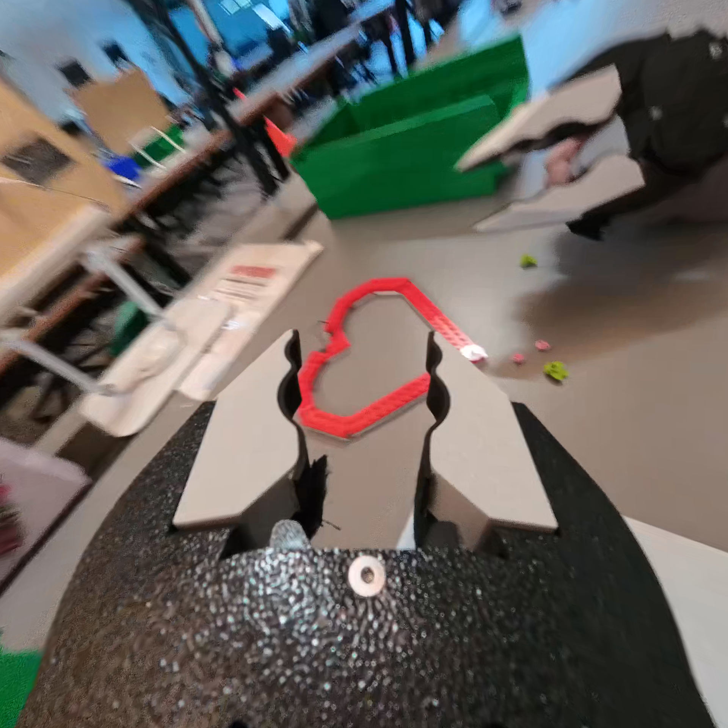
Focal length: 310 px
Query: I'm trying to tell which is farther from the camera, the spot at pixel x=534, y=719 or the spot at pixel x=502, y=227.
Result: spot at pixel x=502, y=227
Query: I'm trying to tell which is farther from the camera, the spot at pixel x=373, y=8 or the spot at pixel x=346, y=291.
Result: spot at pixel x=373, y=8
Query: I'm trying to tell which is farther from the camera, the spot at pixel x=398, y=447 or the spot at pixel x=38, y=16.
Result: spot at pixel x=38, y=16
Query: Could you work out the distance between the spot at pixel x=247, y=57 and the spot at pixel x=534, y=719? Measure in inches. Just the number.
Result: 278.9
